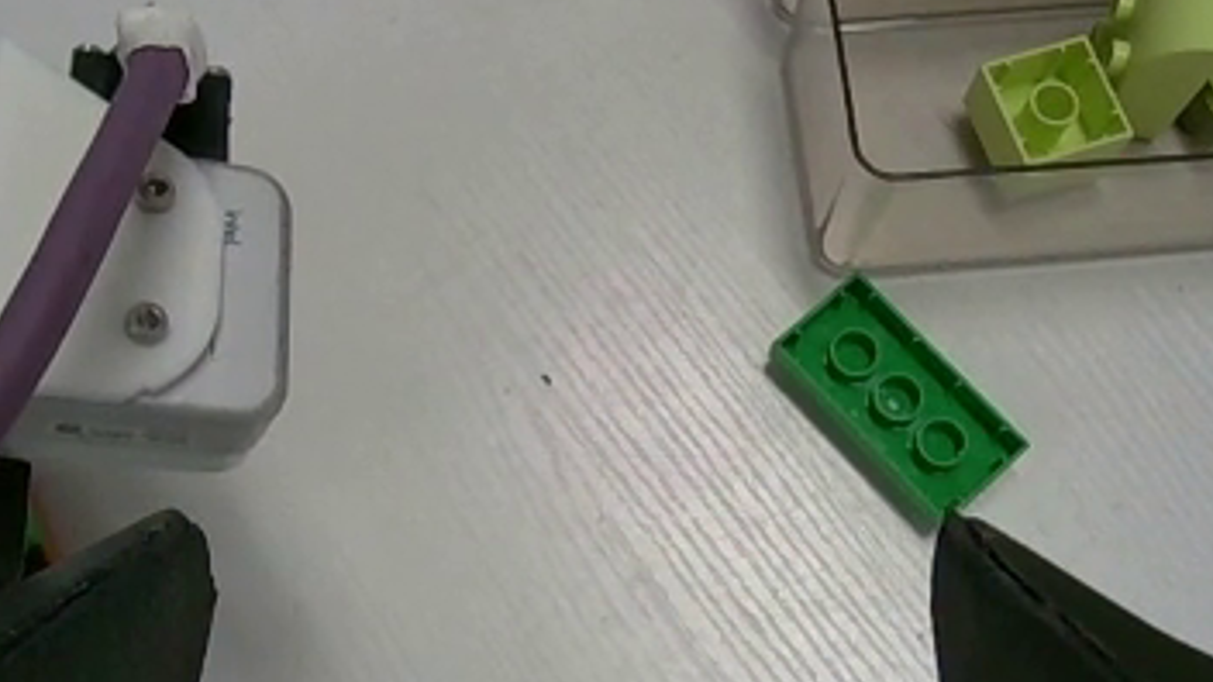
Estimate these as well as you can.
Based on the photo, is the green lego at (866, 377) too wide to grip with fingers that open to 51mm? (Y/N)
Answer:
N
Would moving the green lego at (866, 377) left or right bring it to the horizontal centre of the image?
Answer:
left
